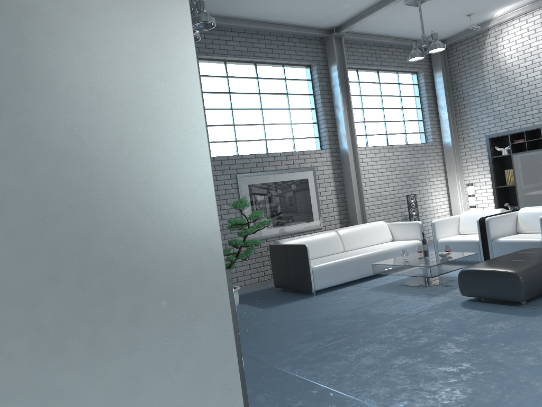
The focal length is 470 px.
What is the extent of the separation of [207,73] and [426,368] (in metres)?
5.37

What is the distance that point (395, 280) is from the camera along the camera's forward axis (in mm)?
6225

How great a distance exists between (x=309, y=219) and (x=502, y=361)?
4717mm

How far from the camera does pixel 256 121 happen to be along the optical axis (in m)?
7.48

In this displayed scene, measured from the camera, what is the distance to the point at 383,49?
893cm

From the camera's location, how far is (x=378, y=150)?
866 centimetres

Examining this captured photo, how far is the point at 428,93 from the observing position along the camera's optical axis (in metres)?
9.58

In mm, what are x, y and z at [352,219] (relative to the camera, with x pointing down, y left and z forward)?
(273, -1382, 7931)

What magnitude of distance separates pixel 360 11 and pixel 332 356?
565 cm

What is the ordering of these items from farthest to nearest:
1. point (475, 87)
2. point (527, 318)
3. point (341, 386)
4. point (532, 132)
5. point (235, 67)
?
point (475, 87) > point (532, 132) > point (235, 67) > point (527, 318) > point (341, 386)

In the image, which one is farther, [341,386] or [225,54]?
[225,54]

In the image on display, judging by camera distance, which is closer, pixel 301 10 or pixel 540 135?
pixel 301 10

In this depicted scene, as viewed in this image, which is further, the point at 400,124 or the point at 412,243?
the point at 400,124

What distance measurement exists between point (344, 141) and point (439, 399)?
18.5 ft

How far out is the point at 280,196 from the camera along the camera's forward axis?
24.2 feet

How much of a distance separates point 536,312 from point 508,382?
1538mm

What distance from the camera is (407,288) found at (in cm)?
562

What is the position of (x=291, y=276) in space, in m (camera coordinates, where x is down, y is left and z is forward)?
(0.97, -0.27, 6.21)

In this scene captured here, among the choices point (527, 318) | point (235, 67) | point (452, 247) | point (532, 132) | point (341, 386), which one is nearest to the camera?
point (341, 386)

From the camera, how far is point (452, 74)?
954 cm

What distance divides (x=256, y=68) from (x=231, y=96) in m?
0.70

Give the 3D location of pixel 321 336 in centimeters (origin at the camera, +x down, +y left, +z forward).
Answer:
(118, -45, 416)

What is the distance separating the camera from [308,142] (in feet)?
26.4
